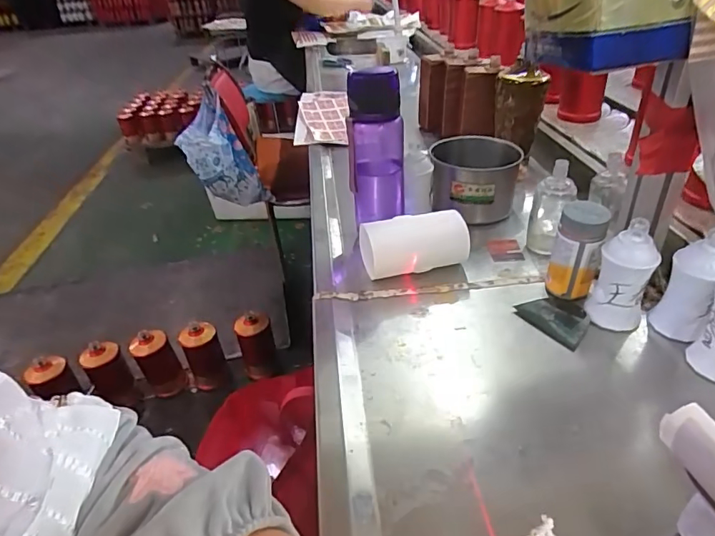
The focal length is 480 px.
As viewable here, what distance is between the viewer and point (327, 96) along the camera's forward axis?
3.733 feet

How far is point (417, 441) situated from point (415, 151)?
1.375ft

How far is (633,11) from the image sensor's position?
36.2cm

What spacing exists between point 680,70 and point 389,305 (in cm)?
37.9

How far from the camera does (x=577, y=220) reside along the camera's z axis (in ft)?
1.681

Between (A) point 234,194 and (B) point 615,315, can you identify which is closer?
(B) point 615,315

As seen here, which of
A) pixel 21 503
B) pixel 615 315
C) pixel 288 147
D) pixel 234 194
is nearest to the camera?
pixel 21 503

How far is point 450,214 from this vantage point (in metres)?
0.630

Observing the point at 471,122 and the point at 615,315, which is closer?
the point at 615,315

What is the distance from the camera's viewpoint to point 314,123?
1114 millimetres

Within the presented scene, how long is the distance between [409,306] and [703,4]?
0.388 m

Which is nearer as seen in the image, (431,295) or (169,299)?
(431,295)

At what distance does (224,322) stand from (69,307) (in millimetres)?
704

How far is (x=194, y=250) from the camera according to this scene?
7.239ft

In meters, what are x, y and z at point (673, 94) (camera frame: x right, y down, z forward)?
(0.310, -0.169, 0.458)

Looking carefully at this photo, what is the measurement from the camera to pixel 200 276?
1.776 metres

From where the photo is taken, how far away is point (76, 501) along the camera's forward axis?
27.1 centimetres

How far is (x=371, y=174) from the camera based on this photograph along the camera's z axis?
64.8 centimetres

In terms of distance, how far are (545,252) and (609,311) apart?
15.9 cm

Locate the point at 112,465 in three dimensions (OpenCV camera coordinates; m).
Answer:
(-0.144, 0.117, 0.289)

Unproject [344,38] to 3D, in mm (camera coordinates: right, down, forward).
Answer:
(-47, -983, 2117)

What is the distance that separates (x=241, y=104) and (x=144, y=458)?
1588mm

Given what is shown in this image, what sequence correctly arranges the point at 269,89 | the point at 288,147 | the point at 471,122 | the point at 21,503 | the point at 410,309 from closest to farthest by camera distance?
1. the point at 21,503
2. the point at 410,309
3. the point at 471,122
4. the point at 288,147
5. the point at 269,89
